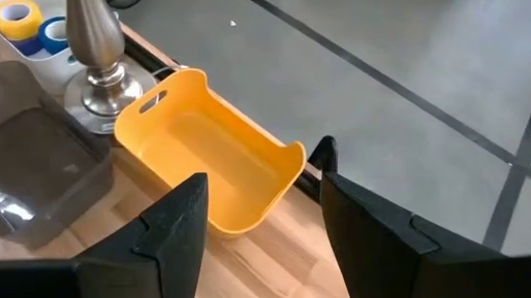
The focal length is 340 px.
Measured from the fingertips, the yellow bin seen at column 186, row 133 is 37 cm away.
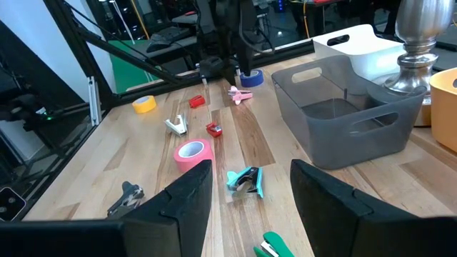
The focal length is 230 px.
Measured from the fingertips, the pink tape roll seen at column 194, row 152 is 29 cm away.
